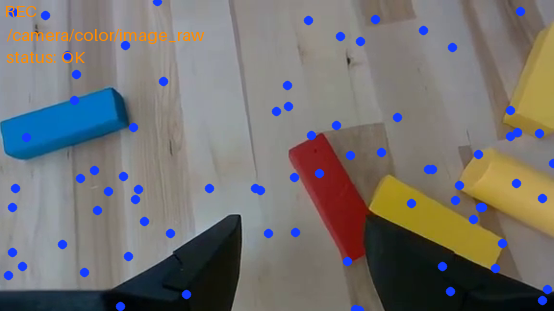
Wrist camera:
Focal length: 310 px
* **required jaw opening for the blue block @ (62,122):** 2.8 cm
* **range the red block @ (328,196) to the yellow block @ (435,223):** 6.3 cm
